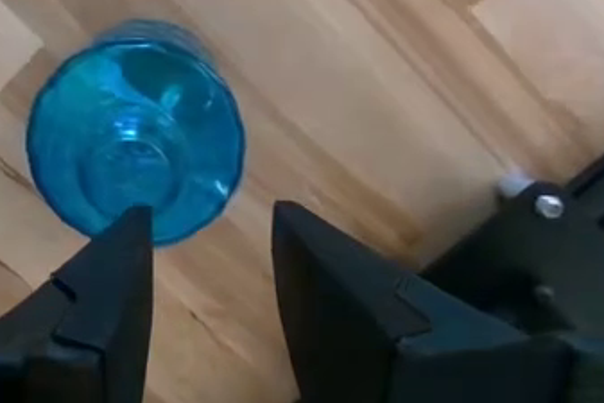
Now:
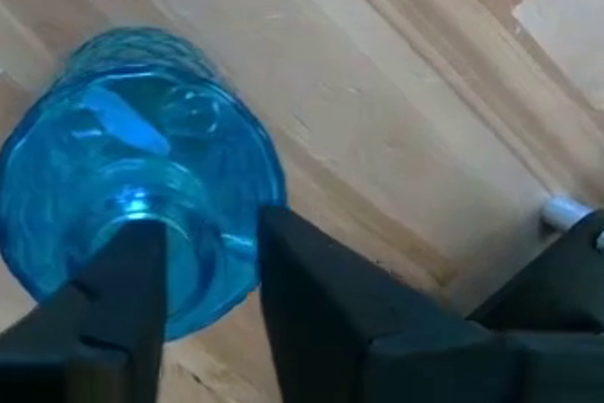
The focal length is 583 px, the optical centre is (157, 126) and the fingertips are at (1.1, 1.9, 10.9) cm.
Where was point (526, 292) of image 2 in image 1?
[476, 252]
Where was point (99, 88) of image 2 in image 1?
[109, 55]
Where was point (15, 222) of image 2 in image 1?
[44, 159]
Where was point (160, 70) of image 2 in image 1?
[155, 43]
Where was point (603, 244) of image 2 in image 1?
[539, 208]
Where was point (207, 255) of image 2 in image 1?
[177, 177]
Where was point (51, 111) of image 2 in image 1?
[72, 72]
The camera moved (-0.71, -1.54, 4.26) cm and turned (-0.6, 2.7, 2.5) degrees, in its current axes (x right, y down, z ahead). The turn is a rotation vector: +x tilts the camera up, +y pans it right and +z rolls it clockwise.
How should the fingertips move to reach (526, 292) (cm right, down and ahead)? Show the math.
In image 1: (476, 252)
Lens distortion: small
With the camera's turn undone = (476, 252) rotated by (0.6, -2.7, -2.5) degrees = (445, 230)
Shift in x = 445 - 526 = -81 px
Pixels from centre = 445 - 157 = 288 px
Depth = (focal length · move right - pixels from centre · move ahead) / shift = (583 · (-0.71) - 288 · 4.26) / (-81) = (-413.93 - 1226.88) / (-81) = -1640.81 / (-81) = 20.3 cm
Right of the camera = (x - centre x) · depth / focal length = (526 - 157) · 20.3 / 583 = 12.8 cm
Down from the camera = (y - centre y) · depth / focal length = (292 - 126) · 20.3 / 583 = 5.8 cm
From the fingertips = (right, down, depth) - fingertips = (12.8, 5.8, 20.3) - (1.1, 1.9, 10.9) = (11.7, 3.9, 9.4) cm
Between the fingers? no
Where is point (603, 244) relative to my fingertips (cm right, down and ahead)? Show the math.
In image 1: (539, 208)
Lens distortion: small
With the camera's turn undone = (539, 208) rotated by (0.6, -2.7, -2.5) degrees = (503, 184)
Shift in x = 503 - 603 = -100 px
Pixels from centre = 503 - 157 = 346 px
Depth = (focal length · move right - pixels from centre · move ahead) / shift = (583 · (-0.71) - 346 · 4.26) / (-100) = (-413.93 - 1473.96) / (-100) = -1887.89 / (-100) = 18.9 cm
Right of the camera ≈ 14.7 cm
Down from the camera ≈ 3.9 cm
From the fingertips = (right, down, depth) - fingertips = (14.7, 3.9, 18.9) - (1.1, 1.9, 10.9) = (13.6, 2.0, 8.0) cm
Between the fingers? no
